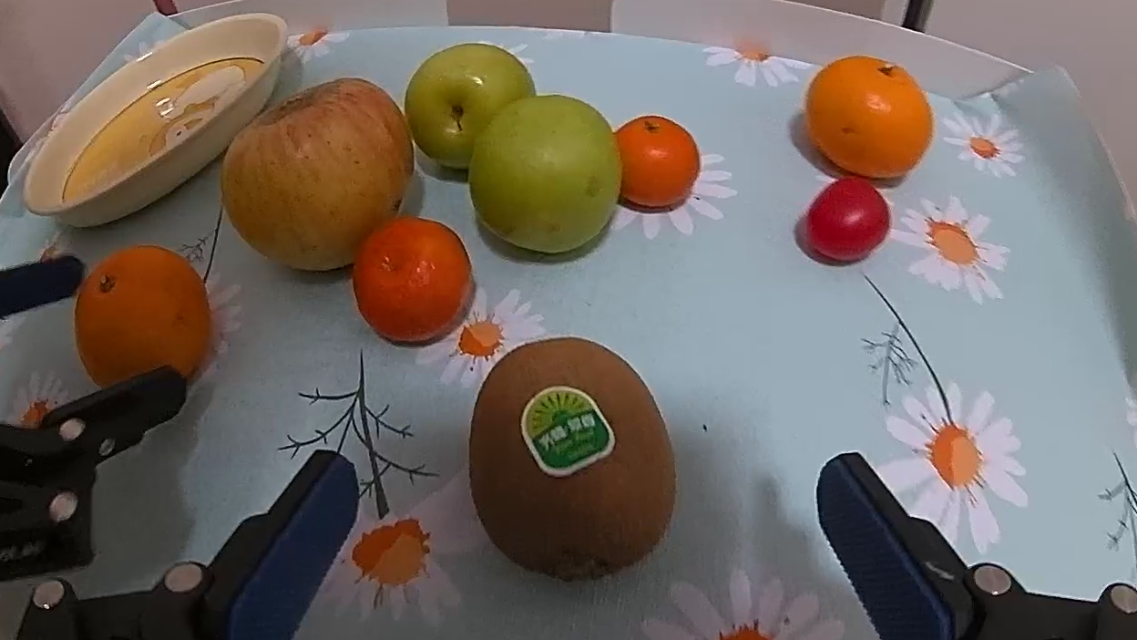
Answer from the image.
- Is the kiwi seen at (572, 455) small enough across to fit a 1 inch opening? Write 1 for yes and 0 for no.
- 0
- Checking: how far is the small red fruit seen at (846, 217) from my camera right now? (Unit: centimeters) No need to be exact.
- The small red fruit seen at (846, 217) sits about 18 centimeters away.
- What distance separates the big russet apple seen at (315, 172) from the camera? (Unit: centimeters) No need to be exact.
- It's roughly 15 centimeters from the lens.
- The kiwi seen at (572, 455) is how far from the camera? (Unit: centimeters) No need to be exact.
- Looks like 12 centimeters.
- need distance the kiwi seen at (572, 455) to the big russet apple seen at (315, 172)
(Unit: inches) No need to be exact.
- Close to 5 inches.
